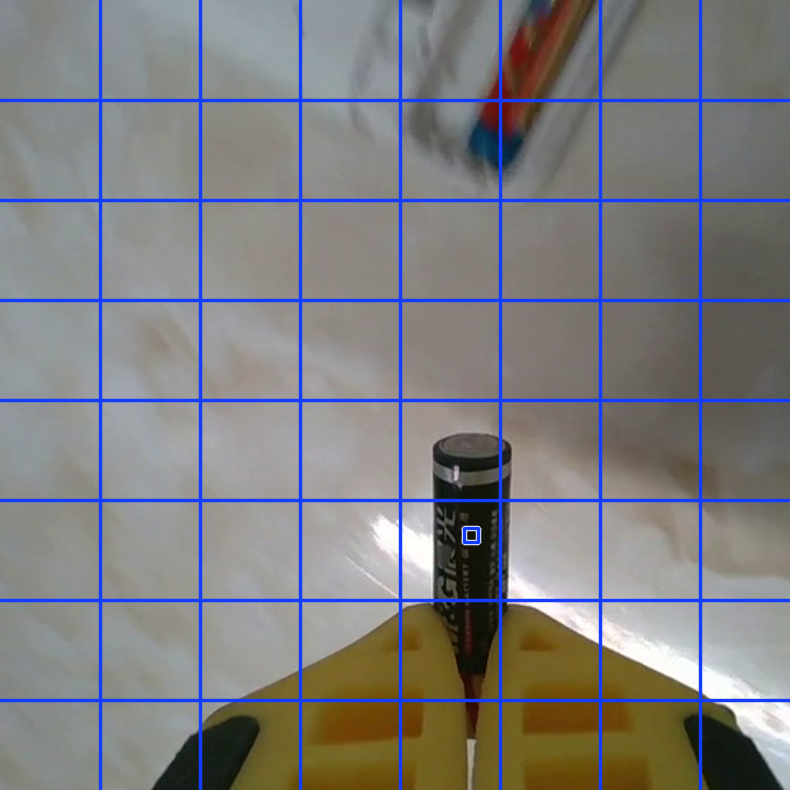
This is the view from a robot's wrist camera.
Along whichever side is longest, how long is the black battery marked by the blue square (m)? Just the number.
0.030

